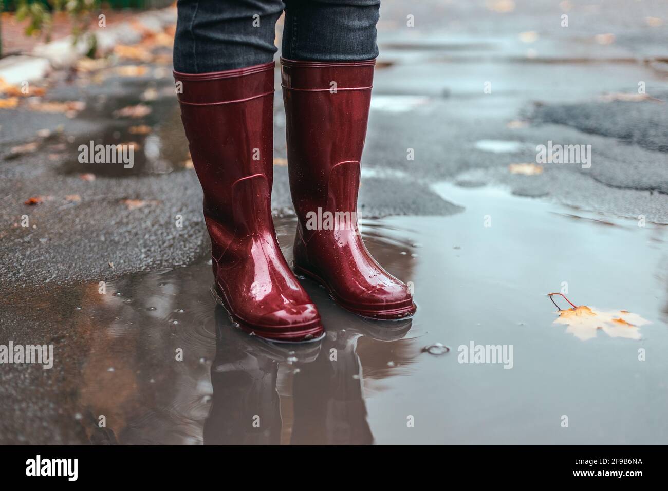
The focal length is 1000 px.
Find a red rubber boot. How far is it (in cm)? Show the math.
Pixel: (244, 200)
Endpoints: (216, 74), (274, 339)
Span in the image = √((274 − 216)² + (339 − 74)²) = 271 px
True span ≈ 35.0 cm
Distance = focal length × true span / span in the image = 1000 × 35.0 / 271 = 129.2 cm
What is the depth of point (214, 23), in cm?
121.9
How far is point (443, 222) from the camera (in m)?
1.70
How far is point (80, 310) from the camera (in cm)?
135.8
